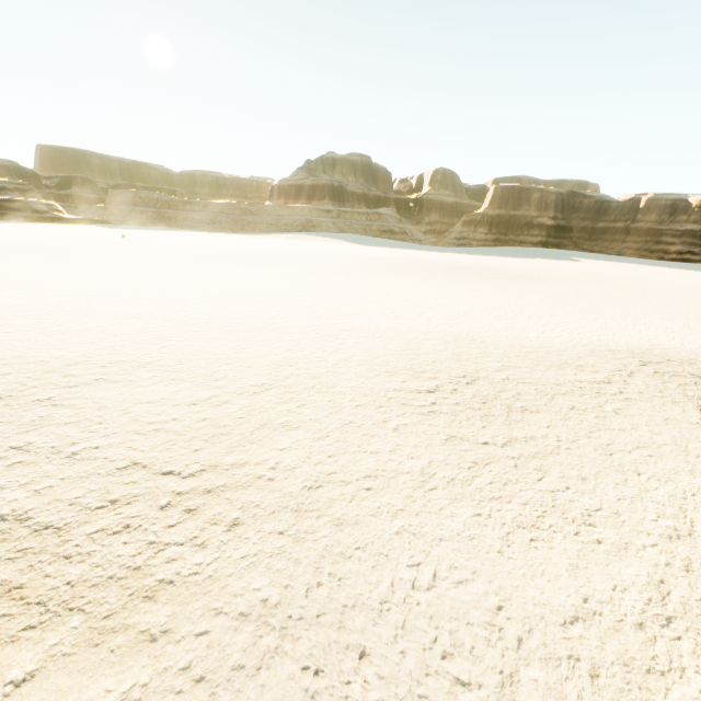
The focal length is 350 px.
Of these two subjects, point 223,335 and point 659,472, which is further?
point 223,335

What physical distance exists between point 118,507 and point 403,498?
103 inches

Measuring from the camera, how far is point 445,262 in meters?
37.7

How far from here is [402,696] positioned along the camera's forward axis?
1971 mm

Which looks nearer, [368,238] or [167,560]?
[167,560]

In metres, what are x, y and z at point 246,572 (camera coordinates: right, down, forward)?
(-0.77, 1.66, 2.62)

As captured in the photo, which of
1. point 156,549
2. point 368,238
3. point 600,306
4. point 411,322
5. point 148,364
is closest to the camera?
point 156,549

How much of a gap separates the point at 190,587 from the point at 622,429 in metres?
5.67

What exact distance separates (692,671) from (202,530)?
349 cm

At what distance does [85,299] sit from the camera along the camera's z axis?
1084 centimetres

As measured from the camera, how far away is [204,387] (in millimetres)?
5535

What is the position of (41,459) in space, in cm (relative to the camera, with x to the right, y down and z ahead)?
(-325, 115, 368)

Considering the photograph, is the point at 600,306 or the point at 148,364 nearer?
the point at 148,364

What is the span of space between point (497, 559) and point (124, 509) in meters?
3.23

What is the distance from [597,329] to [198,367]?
11.7 metres

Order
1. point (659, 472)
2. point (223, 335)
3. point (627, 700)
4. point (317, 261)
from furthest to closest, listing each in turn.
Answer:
point (317, 261) > point (223, 335) > point (659, 472) > point (627, 700)

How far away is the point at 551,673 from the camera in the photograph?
6.95 feet

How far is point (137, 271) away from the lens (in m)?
17.4

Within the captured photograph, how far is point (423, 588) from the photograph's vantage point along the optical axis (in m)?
2.58

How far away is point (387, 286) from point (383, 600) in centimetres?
1592

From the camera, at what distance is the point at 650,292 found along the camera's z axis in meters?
21.6

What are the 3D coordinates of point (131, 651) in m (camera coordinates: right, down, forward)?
(-1.31, 1.80, 2.10)

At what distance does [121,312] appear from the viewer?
9586 millimetres
